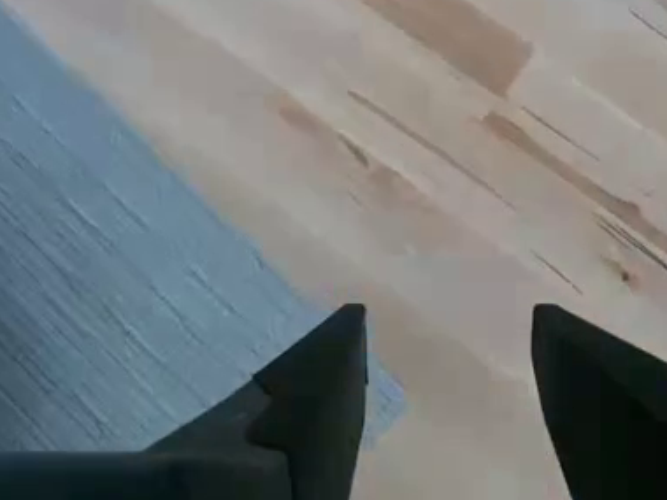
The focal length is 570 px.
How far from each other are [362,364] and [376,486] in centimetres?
16.5

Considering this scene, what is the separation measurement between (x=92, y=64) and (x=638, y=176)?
25.5 cm

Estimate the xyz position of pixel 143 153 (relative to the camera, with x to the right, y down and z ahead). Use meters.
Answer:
(-0.084, -0.043, 0.264)

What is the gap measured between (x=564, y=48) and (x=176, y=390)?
0.764ft

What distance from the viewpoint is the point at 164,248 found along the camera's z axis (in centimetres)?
25.7

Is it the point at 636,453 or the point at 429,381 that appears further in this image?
the point at 429,381

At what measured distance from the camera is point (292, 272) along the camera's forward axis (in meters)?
0.253

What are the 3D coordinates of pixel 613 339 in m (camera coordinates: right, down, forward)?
(0.043, 0.014, 0.083)

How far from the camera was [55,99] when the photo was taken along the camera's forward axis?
26.9 centimetres

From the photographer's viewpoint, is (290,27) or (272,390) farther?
(290,27)

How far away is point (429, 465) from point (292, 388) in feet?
0.616

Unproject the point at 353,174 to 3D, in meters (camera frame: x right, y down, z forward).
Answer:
(0.010, -0.034, 0.256)

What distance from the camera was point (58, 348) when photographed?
0.255 m

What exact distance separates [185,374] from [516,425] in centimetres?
14.2

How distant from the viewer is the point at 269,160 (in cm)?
26.0

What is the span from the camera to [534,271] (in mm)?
245

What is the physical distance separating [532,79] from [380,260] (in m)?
0.111

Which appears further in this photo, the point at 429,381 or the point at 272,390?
the point at 429,381

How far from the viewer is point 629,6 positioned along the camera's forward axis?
0.257 meters

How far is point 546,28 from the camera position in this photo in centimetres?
25.8

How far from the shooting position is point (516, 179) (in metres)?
0.251
